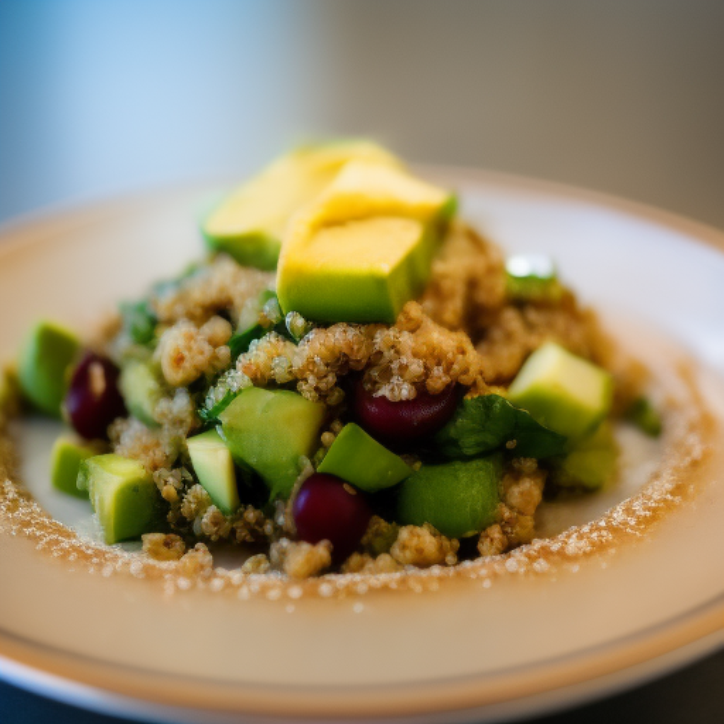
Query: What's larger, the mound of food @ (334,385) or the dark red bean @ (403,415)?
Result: The mound of food.
